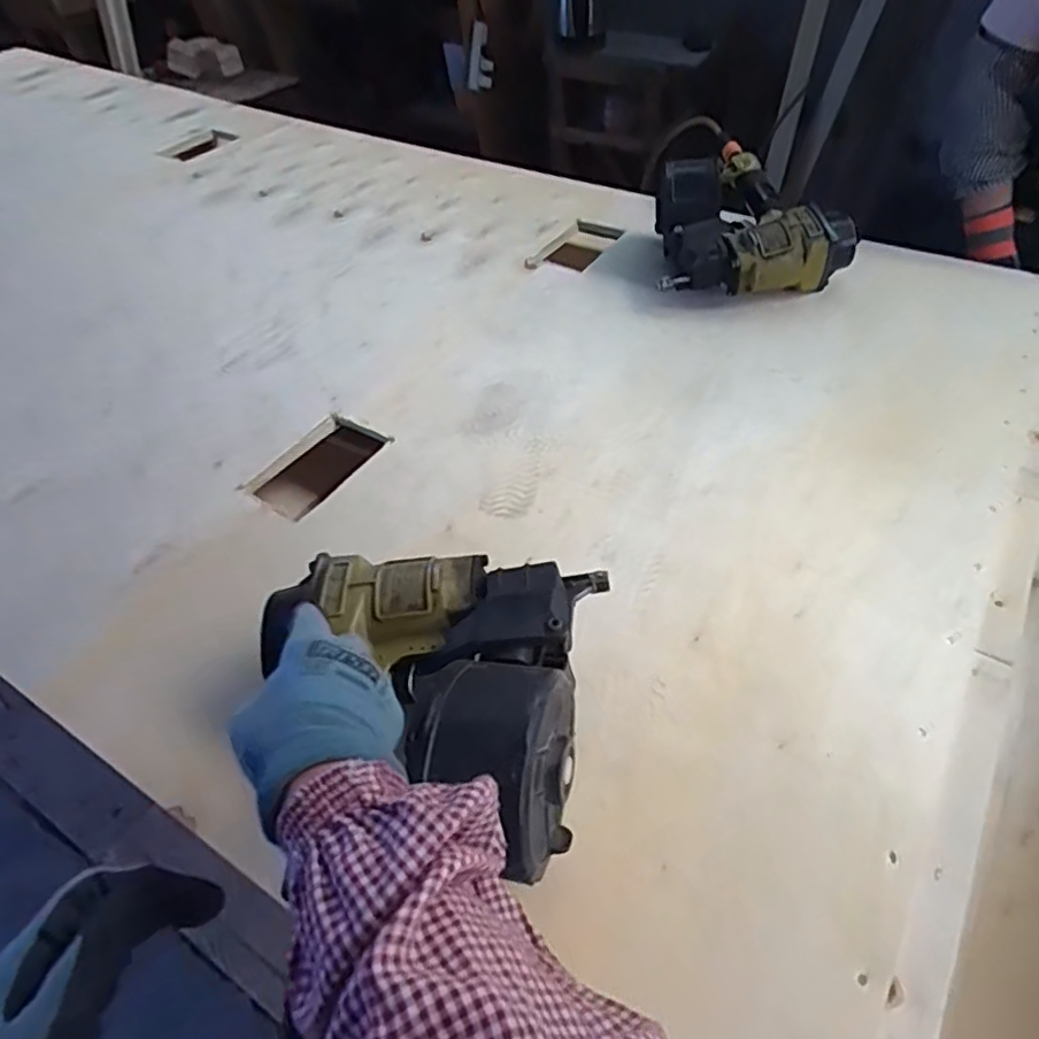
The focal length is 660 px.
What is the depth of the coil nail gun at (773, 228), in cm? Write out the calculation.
Endpoints: (655, 222), (854, 223)
Actual span ≈ 29.6 cm
Span in the image = √((854 - 655)² + (223 - 222)²) = 199 px
Depth = focal length · actual span / span in the image = 660 · 29.6 / 199 = 98.2 cm
